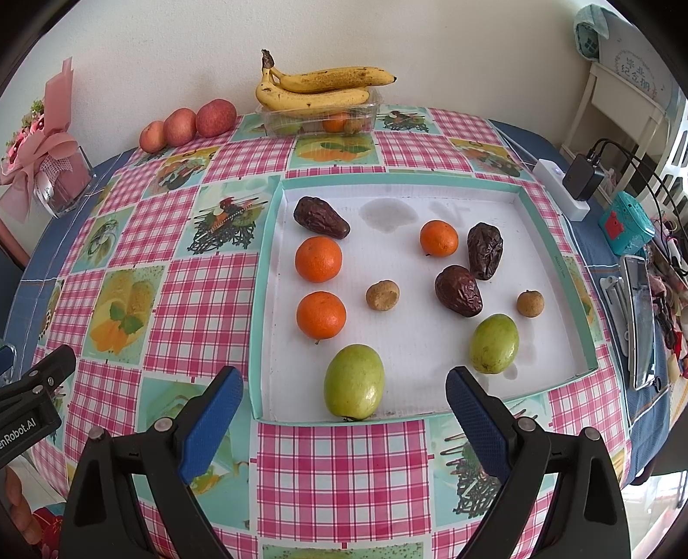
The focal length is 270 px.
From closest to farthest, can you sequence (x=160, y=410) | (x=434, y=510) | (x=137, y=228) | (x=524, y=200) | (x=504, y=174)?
(x=434, y=510)
(x=160, y=410)
(x=524, y=200)
(x=137, y=228)
(x=504, y=174)

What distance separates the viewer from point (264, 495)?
0.136 metres

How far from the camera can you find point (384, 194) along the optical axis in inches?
11.24

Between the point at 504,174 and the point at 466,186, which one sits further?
the point at 504,174

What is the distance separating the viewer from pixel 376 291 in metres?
0.201

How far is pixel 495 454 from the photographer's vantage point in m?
0.057

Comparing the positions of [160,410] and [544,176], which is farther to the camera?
[544,176]

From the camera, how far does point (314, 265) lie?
206mm

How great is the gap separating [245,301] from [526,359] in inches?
10.05

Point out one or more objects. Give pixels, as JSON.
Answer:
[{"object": "clear plastic box", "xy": [320, 113]}]

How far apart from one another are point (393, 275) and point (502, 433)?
18.0 centimetres

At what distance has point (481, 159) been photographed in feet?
1.092

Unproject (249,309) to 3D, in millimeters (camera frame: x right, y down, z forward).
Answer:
(-82, 25, 220)

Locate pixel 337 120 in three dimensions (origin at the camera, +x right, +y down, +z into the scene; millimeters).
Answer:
(-9, -241, 350)

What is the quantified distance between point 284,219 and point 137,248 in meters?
0.204

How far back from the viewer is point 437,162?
0.318 m

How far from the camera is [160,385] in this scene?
7.06 inches

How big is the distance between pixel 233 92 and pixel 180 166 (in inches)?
8.26
